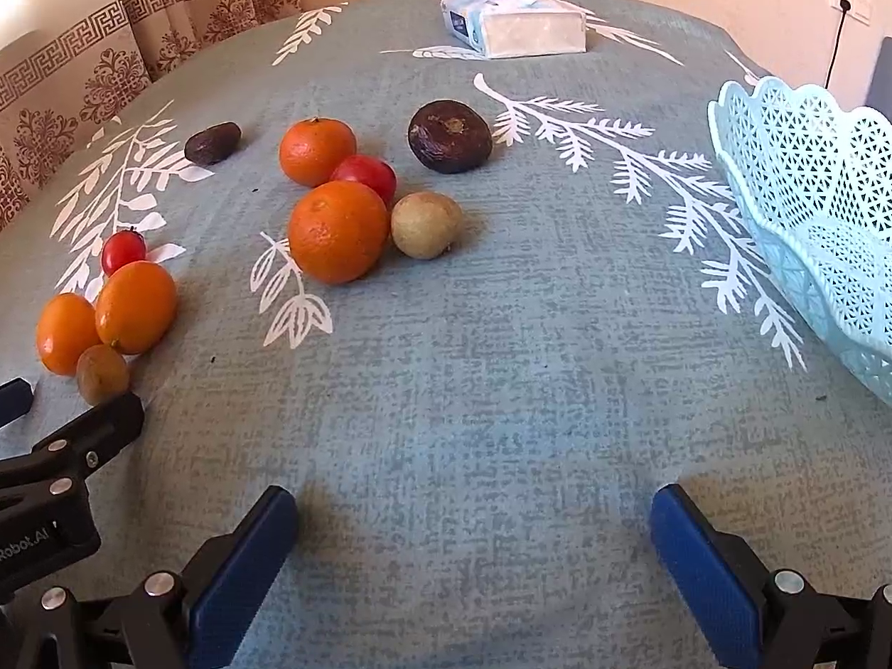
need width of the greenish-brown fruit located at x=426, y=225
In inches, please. 1.1 in
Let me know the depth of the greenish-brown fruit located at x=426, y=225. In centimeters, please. 14.9 cm
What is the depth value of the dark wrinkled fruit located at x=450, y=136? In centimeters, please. 18.2 cm
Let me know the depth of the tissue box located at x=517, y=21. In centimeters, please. 25.8 cm
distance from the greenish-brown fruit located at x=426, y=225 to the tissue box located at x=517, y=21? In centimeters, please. 25.0 cm
